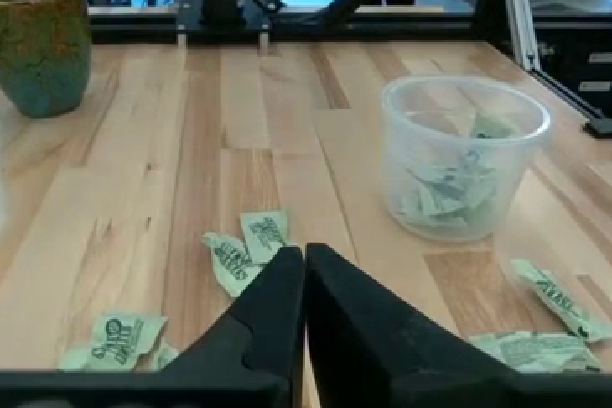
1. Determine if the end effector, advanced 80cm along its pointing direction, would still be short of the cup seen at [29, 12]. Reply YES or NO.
NO
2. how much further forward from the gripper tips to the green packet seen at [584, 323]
16.6cm
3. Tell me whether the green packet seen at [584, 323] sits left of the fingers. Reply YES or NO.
NO
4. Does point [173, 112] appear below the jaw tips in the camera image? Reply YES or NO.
NO
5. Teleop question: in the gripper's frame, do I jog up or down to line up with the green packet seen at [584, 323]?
down
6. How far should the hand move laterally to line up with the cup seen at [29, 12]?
21.1cm to the left
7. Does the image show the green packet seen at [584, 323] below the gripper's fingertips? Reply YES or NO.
YES
